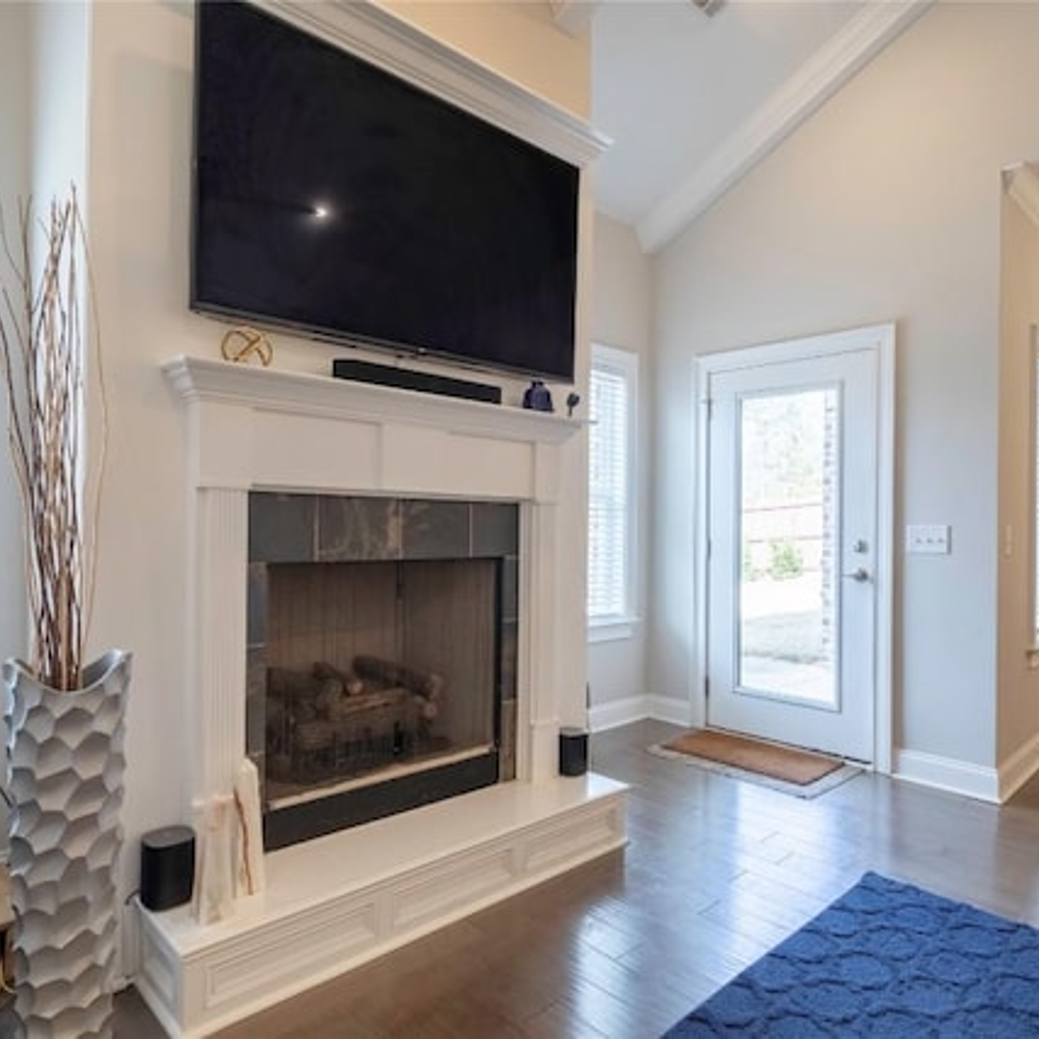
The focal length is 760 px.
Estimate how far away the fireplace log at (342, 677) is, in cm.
263.7
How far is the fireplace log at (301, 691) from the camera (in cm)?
254.3
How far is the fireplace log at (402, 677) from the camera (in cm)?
280.7
